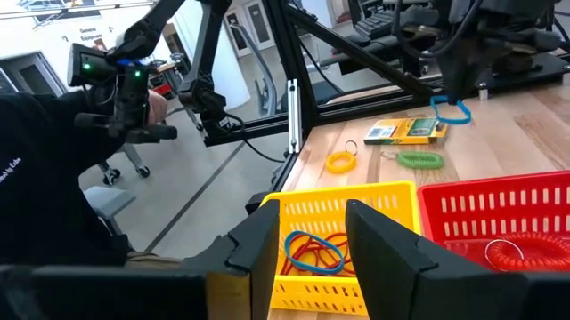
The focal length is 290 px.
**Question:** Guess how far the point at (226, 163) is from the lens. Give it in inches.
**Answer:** Roughly 108.7 in

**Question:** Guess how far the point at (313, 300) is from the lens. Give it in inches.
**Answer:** Roughly 8.8 in

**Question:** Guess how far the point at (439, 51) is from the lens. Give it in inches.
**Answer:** Roughly 13.9 in

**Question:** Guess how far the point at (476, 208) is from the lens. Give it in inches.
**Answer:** Roughly 9.5 in

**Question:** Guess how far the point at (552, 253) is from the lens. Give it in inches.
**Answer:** Roughly 8.6 in

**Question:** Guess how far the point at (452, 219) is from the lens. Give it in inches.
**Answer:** Roughly 9.9 in

